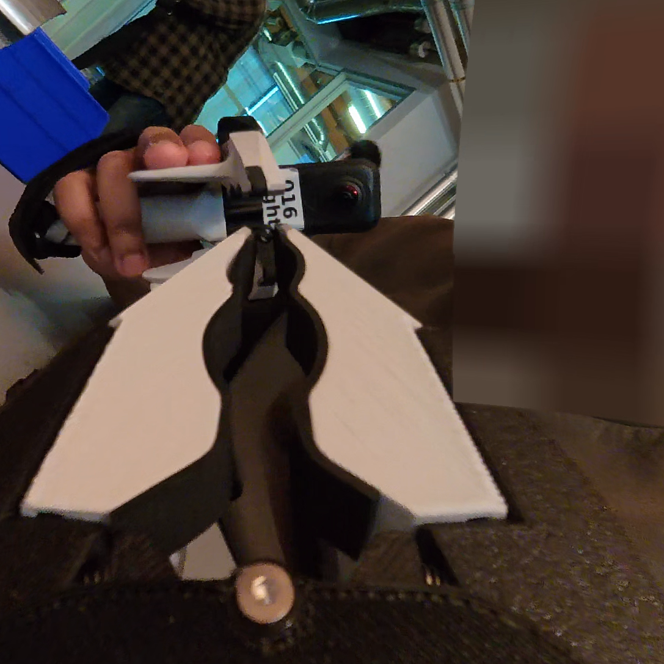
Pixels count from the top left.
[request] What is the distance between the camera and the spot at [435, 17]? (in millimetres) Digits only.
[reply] 2673
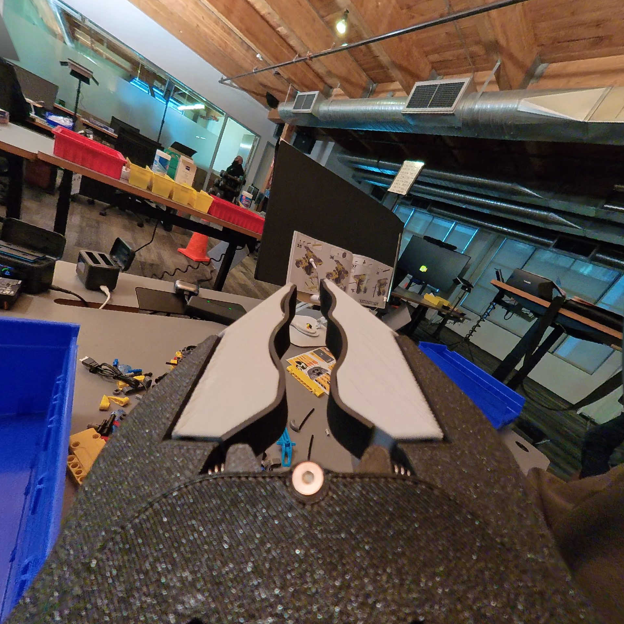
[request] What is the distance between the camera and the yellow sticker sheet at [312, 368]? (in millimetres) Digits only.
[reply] 600
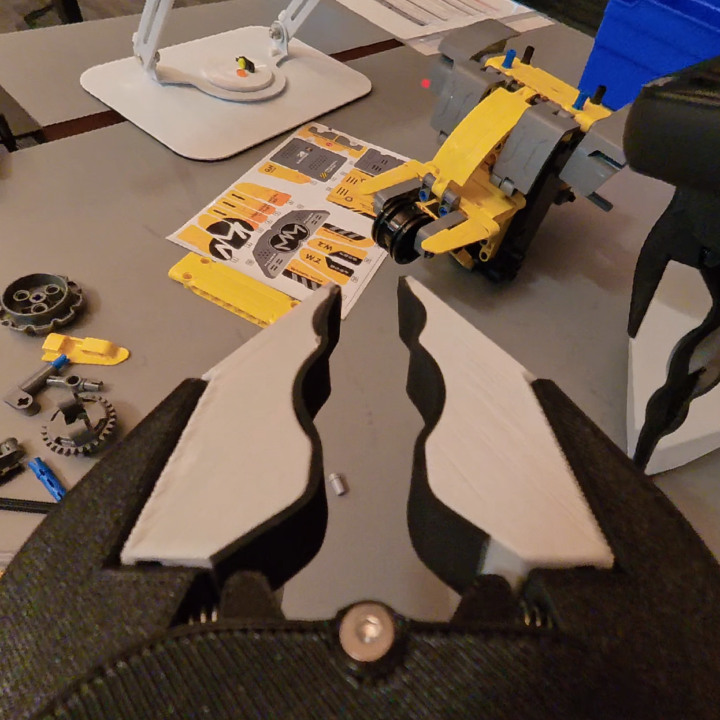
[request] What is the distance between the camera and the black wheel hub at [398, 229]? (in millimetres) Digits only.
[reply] 235
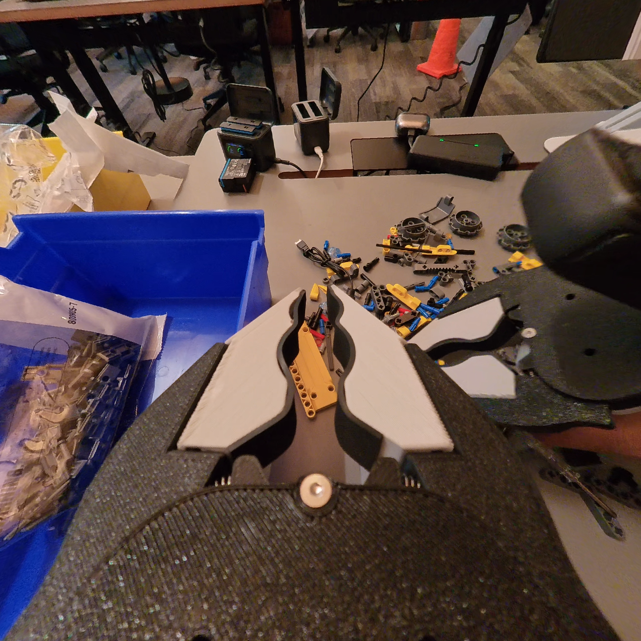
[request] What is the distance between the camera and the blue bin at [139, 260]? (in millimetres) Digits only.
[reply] 257
